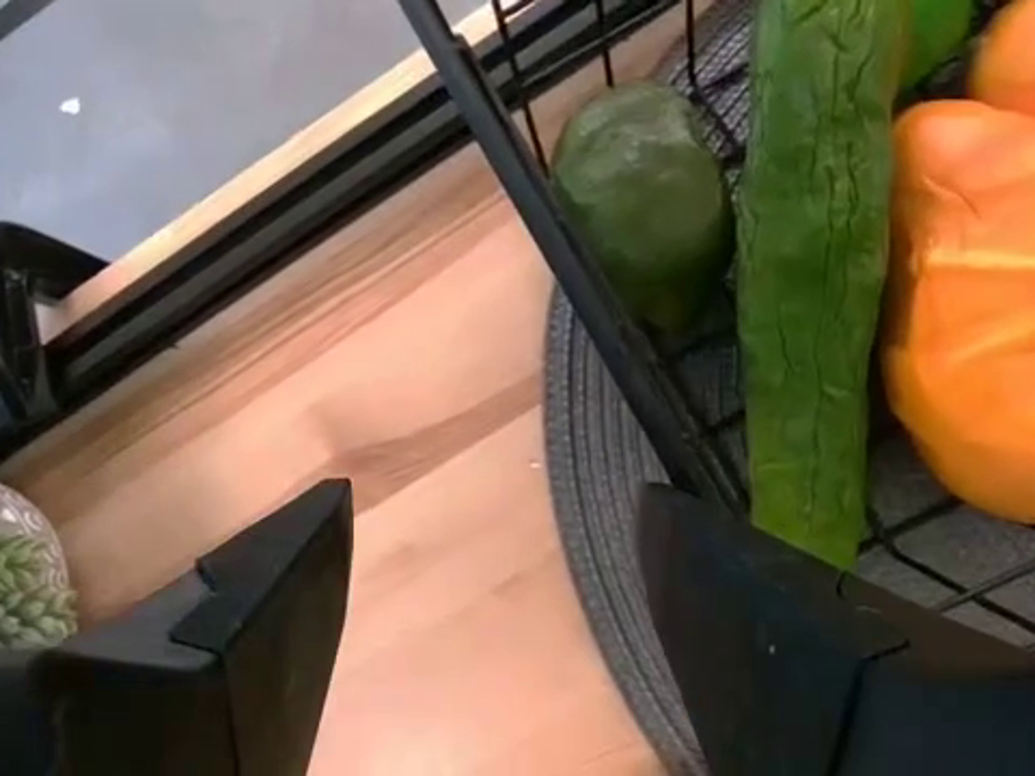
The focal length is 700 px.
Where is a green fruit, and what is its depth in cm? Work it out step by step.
Pixel: (643, 195)
Edge pixels: (593, 102), (711, 293)
Span in pixels = √((711 − 593)² + (293 − 102)²) = 225 px
Physical span ≈ 6.7 cm
Depth = focal length × physical span / span in pixels = 700 × 6.7 / 225 = 20.8 cm
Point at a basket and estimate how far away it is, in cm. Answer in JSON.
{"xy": [1027, 583], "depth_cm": 19.6}
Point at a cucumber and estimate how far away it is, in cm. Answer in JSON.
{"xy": [831, 44], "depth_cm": 16.1}
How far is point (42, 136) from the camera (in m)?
1.416
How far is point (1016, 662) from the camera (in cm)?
5.7
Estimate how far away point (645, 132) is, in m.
0.198
